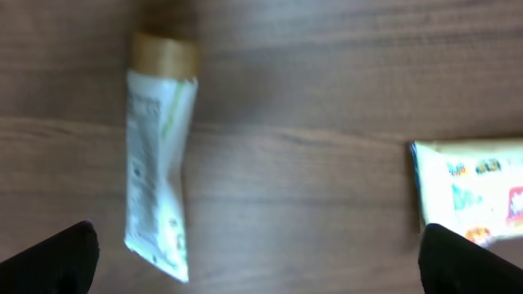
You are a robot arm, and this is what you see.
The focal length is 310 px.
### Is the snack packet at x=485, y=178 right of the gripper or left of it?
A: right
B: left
A

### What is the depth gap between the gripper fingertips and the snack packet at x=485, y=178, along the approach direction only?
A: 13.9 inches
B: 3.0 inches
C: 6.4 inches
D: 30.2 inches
C

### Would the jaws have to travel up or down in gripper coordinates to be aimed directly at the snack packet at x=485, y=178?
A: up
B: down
B

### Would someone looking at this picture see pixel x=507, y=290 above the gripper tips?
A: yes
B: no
B

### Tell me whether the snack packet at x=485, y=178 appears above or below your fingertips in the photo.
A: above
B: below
A

